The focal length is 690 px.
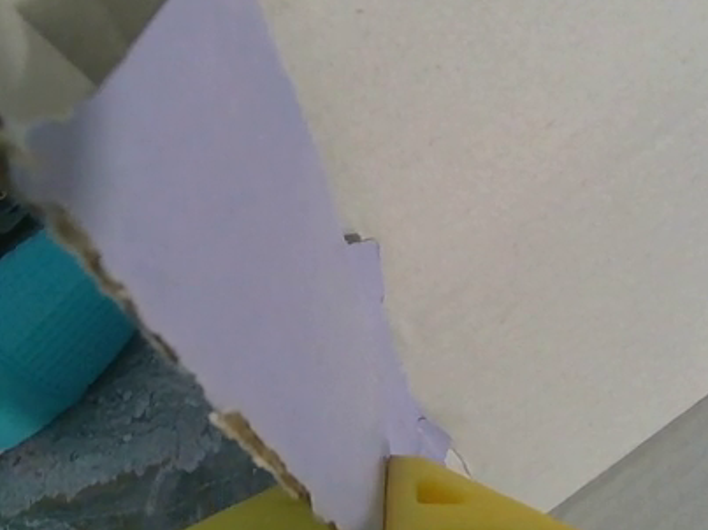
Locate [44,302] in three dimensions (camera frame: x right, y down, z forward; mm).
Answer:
(-85, 10, 190)

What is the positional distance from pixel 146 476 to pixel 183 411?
0.020 m

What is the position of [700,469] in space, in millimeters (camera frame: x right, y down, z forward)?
(71, 42, 141)

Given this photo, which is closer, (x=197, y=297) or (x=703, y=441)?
(x=197, y=297)

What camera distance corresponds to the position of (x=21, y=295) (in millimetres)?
189

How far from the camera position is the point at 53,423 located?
0.704 feet

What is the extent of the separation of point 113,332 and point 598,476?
134mm

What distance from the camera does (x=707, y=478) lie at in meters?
0.139

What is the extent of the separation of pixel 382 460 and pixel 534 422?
70 mm

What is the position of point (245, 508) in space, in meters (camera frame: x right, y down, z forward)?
(-0.012, 0.027, 0.078)

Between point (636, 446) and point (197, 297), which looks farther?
point (636, 446)

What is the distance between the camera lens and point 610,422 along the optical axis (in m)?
0.148

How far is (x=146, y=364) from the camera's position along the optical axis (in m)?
0.212

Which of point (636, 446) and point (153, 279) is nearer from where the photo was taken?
point (153, 279)

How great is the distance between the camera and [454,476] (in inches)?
3.39

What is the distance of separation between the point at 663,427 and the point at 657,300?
0.032 metres

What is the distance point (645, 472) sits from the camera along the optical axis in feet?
0.479

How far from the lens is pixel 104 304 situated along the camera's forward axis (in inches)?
7.77

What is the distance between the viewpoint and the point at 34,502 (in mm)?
203
